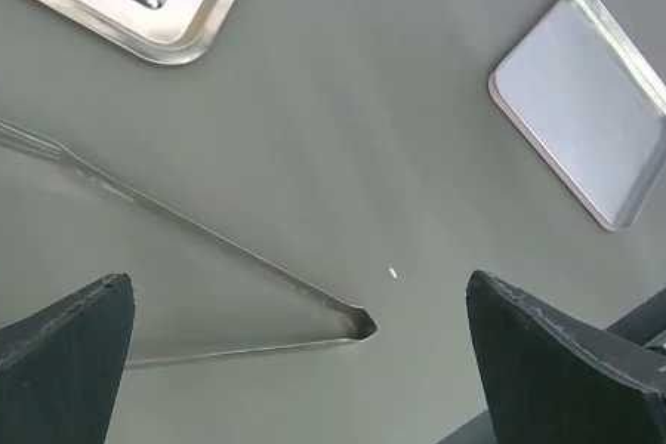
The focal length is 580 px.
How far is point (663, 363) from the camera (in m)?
0.086
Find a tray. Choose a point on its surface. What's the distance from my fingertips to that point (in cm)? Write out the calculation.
Where the fingertips would meet: pixel (298, 287), depth ~ 14.9 cm
Tray: pixel (577, 89), depth ~ 53.6 cm
Forward = object depth - fingertip depth = 53.6 - 14.9 = 38.7 cm
Right of the fingertips ~ 26.3 cm
Down from the fingertips ~ -13.4 cm
Straight-line distance = sqrt(forward**2 + right**2 + down**2) = sqrt(38.7**2 + 26.3**2 + (-13.4)**2) = 48.7 cm
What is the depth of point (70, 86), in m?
0.355
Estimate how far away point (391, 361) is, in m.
0.396
